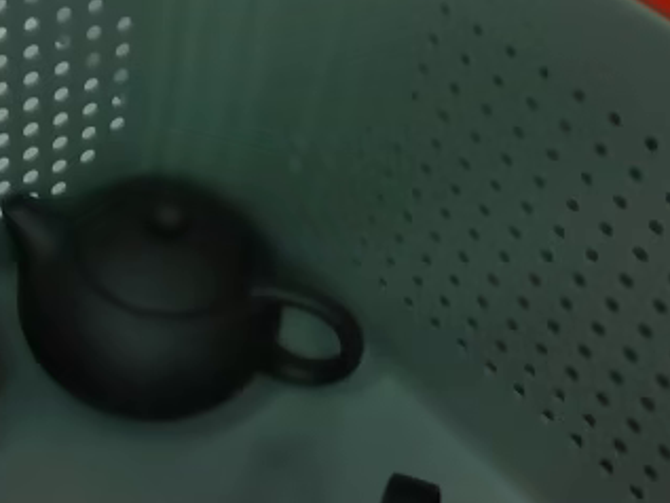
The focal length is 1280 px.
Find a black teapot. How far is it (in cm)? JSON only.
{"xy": [153, 303], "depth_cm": 37.9}
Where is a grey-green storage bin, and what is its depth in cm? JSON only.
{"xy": [501, 87], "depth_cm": 32.8}
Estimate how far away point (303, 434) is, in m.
0.396
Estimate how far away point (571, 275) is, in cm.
33.8
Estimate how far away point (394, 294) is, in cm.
39.9
